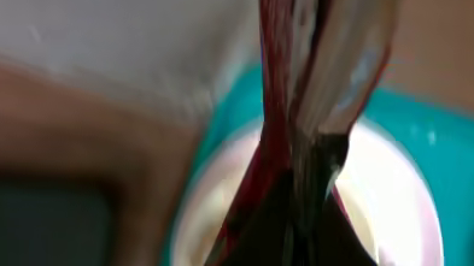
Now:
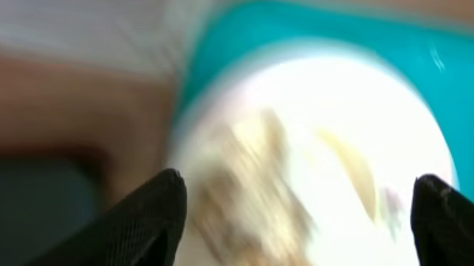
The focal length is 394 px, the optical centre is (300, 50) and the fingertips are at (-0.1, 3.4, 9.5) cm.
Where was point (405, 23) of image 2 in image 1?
[410, 101]
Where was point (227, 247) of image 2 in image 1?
out of view
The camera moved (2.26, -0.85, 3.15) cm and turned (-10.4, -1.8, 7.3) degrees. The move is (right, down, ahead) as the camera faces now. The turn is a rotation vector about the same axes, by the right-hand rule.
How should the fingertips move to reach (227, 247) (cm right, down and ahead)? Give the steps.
Match in image 1: out of view, so can't triangulate
Depth by eye ≈ 21.1 cm
Right of the camera ≈ -4.0 cm
Down from the camera ≈ 10.7 cm
From the fingertips = (right, down, depth) - fingertips = (-4.0, 10.7, 21.1) - (-0.1, 3.4, 9.5) = (-3.9, 7.3, 11.6) cm
Would the fingertips close on that exact spot? no
